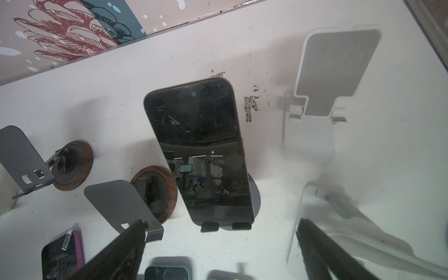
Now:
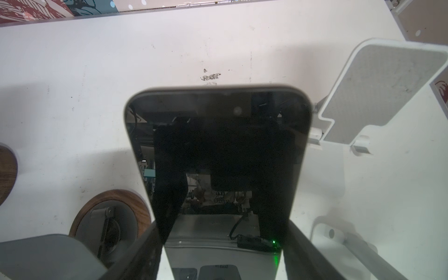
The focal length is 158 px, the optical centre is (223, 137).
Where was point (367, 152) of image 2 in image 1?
[344, 121]
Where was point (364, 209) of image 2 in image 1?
[354, 174]
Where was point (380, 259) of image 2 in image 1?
[348, 205]
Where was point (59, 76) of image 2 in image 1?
[112, 90]
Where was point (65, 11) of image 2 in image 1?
[112, 43]
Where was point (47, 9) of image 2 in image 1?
[101, 43]
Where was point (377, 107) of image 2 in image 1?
[340, 80]
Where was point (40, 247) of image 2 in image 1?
[113, 187]
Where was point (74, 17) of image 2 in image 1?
[118, 45]
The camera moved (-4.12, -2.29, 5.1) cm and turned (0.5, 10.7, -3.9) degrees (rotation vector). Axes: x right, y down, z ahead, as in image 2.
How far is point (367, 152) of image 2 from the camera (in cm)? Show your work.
Match in image 1: (344, 121)
Lens distortion: small
With the camera's turn undone = (344, 121) rotated by (-0.5, -10.7, 3.9) degrees = (303, 131)
Parallax in x = 303 - 367 = -64 px
Pixels from centre = 303 - 223 = 80 px
Depth = (focal length * move right - pixels from centre * move ahead) / parallax = (158 * (-4.12) - 80 * 5.1) / (-64) = (-650.96 - 408) / (-64) = -1058.96 / (-64) = 16.5 cm
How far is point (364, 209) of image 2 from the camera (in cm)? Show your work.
Match in image 1: (354, 174)
Lens distortion: small
With the camera's turn undone = (354, 174) rotated by (-0.5, -10.7, 3.9) degrees = (308, 178)
Parallax in x = 308 - 364 = -56 px
Pixels from centre = 308 - 223 = 85 px
Depth = (focal length * move right - pixels from centre * move ahead) / parallax = (158 * (-4.12) - 85 * 5.1) / (-56) = (-650.96 - 433.5) / (-56) = -1084.46 / (-56) = 19.4 cm
